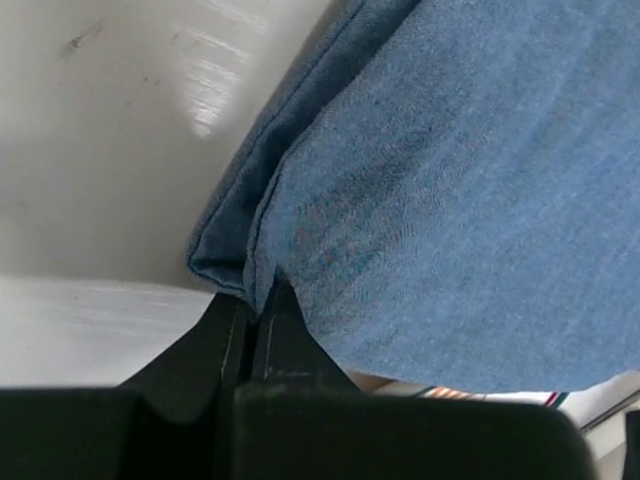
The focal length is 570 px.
Which one is more in the foreground, the point at (416, 157) or the point at (112, 118)?
A. the point at (112, 118)
B. the point at (416, 157)
Answer: A.
What's the 3D distance the point at (112, 118) to the point at (200, 155)?
A. 2.0cm
B. 4.6cm
C. 3.1cm
Answer: A.
How far does the point at (143, 206) lie from the point of view of this shot?
A. 11.5cm
B. 7.3cm
Answer: A.
The point at (196, 329): less than 20cm from camera?
A. No
B. Yes
Answer: B.
